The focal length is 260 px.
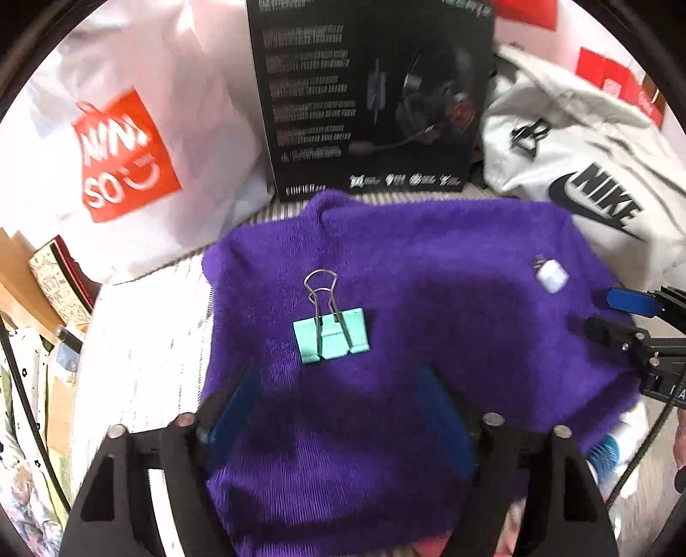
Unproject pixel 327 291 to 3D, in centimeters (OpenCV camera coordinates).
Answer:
(-0.8, -0.4, 18.7)

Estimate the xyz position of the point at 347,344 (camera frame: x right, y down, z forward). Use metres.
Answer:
(0.005, 0.028, 0.156)

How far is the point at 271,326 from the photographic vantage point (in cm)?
16.6

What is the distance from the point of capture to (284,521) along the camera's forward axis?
0.095 metres

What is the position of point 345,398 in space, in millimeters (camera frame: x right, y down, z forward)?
(3, 58, 144)

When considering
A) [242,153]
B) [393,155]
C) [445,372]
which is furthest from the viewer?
[393,155]

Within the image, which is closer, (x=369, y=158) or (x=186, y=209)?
(x=186, y=209)

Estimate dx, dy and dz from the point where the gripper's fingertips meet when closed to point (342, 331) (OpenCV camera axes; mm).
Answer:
(2, -15, 24)

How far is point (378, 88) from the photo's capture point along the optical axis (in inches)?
6.54

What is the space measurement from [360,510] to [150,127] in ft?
0.787

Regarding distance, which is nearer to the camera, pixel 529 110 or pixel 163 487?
pixel 163 487

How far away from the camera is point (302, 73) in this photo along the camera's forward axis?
5.87 inches

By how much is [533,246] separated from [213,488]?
0.309 m

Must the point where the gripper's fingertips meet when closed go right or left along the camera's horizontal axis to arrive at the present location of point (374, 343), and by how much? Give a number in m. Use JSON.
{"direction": "right", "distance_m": 0.022}

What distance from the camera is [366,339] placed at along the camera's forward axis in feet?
0.520

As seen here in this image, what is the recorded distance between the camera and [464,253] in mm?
203

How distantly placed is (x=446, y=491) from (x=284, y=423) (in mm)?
100

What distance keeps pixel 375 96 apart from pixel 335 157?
7.0 centimetres

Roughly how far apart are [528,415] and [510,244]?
15.6 centimetres

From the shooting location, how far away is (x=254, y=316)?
6.41 inches

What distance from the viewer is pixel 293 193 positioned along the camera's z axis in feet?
0.816

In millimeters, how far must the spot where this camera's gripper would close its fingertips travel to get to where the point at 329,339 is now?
26

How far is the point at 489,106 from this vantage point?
7.55 inches

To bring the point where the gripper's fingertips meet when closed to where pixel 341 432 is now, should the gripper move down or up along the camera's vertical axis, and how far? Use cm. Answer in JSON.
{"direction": "down", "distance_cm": 4.0}

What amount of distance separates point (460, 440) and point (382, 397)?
0.079 m

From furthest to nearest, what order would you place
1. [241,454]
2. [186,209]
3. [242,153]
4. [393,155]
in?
1. [393,155]
2. [242,153]
3. [186,209]
4. [241,454]

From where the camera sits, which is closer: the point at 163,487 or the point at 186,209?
the point at 163,487
